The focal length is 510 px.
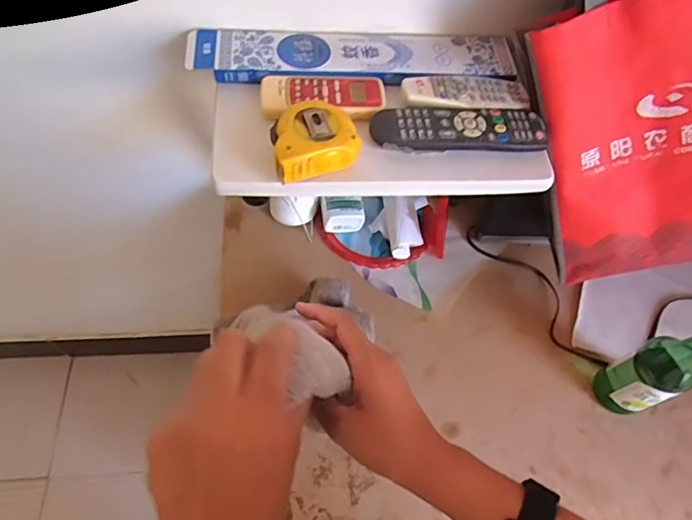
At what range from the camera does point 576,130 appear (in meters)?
0.558

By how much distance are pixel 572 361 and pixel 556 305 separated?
0.080 meters

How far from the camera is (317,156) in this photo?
0.492 metres

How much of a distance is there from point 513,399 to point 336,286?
0.878 feet

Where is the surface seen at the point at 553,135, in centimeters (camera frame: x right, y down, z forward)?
(22.6, -13.5, 56.0)

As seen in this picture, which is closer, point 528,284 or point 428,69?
point 428,69

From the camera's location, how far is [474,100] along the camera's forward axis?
559 mm

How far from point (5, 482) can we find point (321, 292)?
126.1cm

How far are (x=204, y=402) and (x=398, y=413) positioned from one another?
6.08 inches

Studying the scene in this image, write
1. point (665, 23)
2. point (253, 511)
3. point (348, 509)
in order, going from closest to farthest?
1. point (253, 511)
2. point (665, 23)
3. point (348, 509)

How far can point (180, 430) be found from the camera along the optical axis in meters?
0.248

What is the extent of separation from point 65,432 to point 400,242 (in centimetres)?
113.8

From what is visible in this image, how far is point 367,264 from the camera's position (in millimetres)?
735

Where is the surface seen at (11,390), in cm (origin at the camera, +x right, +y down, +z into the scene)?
(-90.4, 35.3, 138.8)

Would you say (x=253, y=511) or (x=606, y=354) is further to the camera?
(x=606, y=354)

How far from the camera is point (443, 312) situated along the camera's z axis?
0.706m

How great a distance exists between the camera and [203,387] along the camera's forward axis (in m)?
0.256

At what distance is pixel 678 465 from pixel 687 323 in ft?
0.666

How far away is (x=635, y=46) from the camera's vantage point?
509 millimetres

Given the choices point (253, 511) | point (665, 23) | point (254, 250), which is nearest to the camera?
point (253, 511)

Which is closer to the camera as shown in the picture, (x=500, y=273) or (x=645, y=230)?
(x=645, y=230)

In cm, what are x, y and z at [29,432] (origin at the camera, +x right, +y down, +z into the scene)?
(-85.0, 46.3, 137.9)

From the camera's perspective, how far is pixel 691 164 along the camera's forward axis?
557mm
